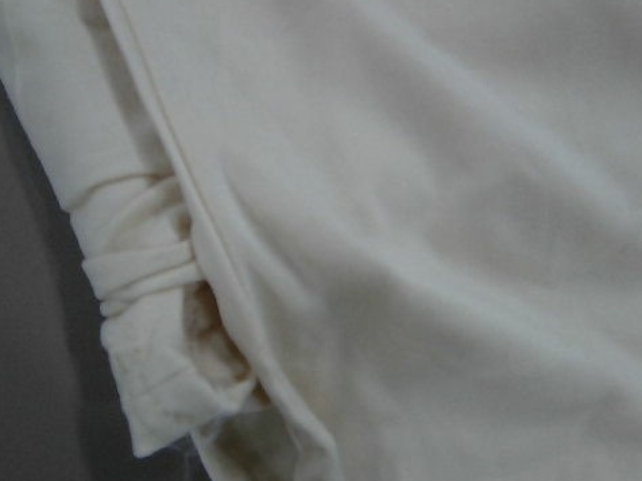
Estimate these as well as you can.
Estimate depth: pixel (232,342). Use cm. 13.4 centimetres.
Does pixel (572,284) appear closer to the camera than pixel (265,127) in this picture? No.
how far away is pixel (274,464) from the camera in this shot
Use cm. 15.4 centimetres.
So how far away from us is pixel (453,298) in this picture? Use cm. 14.9 centimetres.
